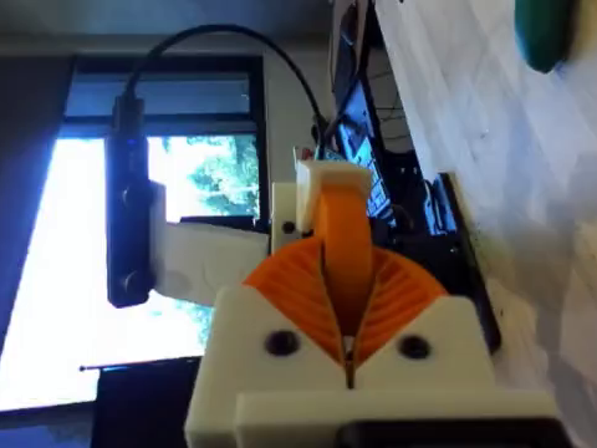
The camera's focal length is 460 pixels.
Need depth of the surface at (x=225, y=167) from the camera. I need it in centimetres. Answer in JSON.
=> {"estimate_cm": 303.7}
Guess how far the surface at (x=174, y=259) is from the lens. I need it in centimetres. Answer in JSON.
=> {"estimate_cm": 34.4}
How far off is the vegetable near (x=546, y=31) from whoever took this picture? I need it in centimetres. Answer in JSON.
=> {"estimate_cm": 26.8}
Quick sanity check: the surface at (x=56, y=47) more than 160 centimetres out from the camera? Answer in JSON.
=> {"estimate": true}
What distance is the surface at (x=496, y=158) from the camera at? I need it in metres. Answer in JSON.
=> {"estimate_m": 0.378}
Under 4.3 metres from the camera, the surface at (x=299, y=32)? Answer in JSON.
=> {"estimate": true}
